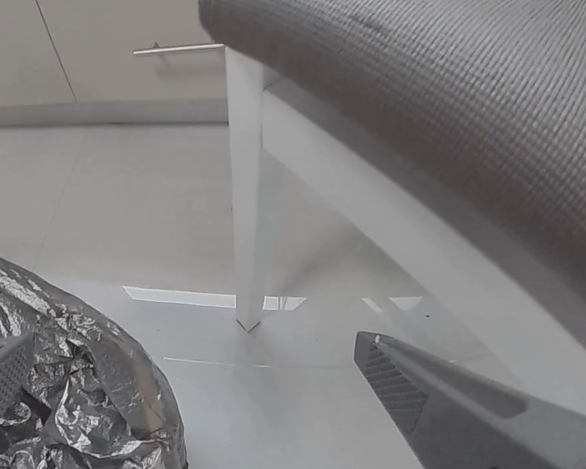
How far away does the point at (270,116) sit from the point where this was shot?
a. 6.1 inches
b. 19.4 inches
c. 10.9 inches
a. 6.1 inches
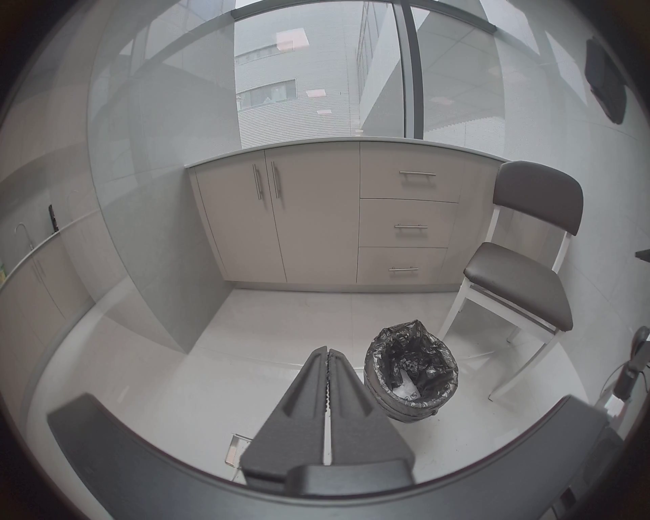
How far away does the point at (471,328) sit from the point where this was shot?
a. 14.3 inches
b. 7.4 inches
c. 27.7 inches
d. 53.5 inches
c. 27.7 inches
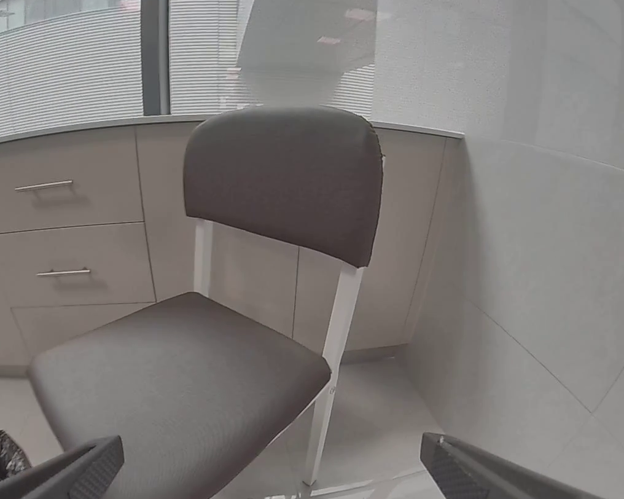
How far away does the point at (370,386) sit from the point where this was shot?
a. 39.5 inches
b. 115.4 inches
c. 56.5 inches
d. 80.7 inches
a. 39.5 inches
